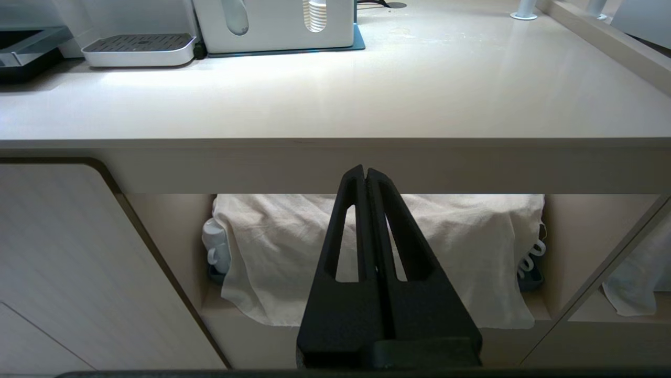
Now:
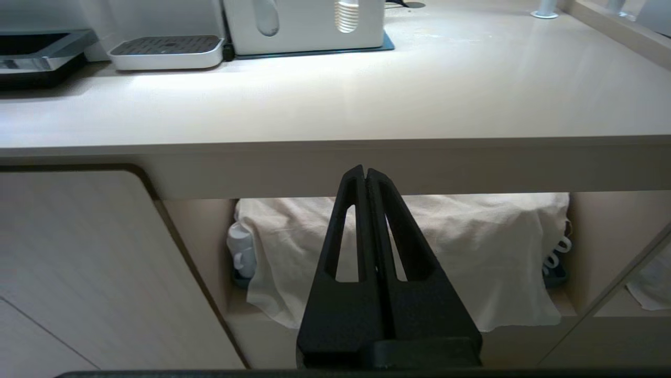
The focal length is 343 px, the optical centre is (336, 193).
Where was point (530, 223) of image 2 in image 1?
[502, 225]
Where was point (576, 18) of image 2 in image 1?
[555, 20]
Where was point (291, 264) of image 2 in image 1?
[265, 260]
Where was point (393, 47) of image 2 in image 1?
[364, 47]
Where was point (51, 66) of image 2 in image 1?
[20, 62]
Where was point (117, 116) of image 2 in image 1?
[81, 111]
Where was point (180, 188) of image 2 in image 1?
[141, 182]
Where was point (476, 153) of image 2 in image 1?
[427, 153]
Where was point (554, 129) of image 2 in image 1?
[505, 130]
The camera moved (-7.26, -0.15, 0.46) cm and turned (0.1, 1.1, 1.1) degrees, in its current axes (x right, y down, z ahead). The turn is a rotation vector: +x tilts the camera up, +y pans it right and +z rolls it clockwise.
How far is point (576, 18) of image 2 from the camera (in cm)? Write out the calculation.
In image 1: (555, 20)
Lens distortion: small
Corrected for the turn = (555, 20) rotated by (-0.1, -1.1, -1.1) degrees = (542, 19)
Parallax in x = 542 - 576 = -34 px
Pixels from centre = 542 - 336 = 206 px
Depth = (focal length × move right - pixels from centre × move ahead) / parallax = (343 × (-7.26) - 206 × 0.46) / (-34) = (-2490.18 - 94.76) / (-34) = -2584.94 / (-34) = 76.0 cm
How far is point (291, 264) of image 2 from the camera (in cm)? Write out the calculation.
In image 1: (265, 260)
Lens distortion: small
Corrected for the turn = (265, 260) rotated by (-0.1, -1.1, -1.1) degrees = (259, 262)
Parallax in x = 259 - 291 = -32 px
Pixels from centre = 259 - 336 = -77 px
Depth = (focal length × move right - pixels from centre × move ahead) / parallax = (343 × (-7.26) - (-77) × 0.46) / (-32) = (-2490.18 - (-35.42)) / (-32) = -2454.76 / (-32) = 76.7 cm
